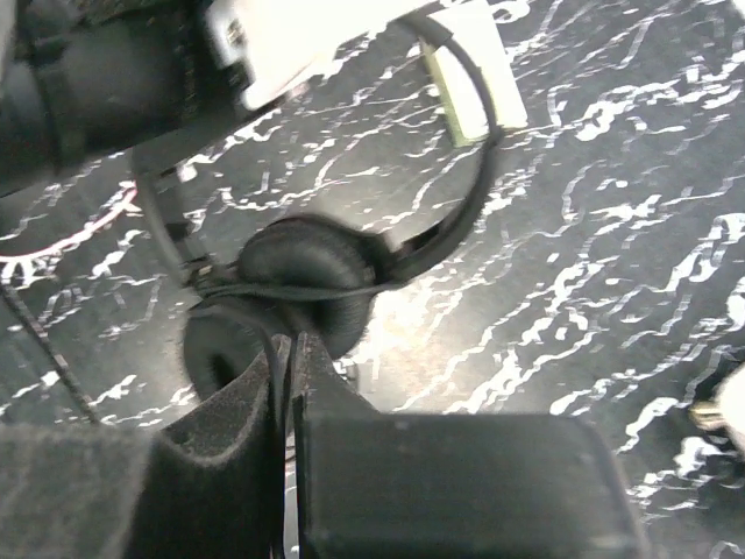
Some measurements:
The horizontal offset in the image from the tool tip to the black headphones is 3mm right.
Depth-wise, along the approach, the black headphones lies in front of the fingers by 61mm.
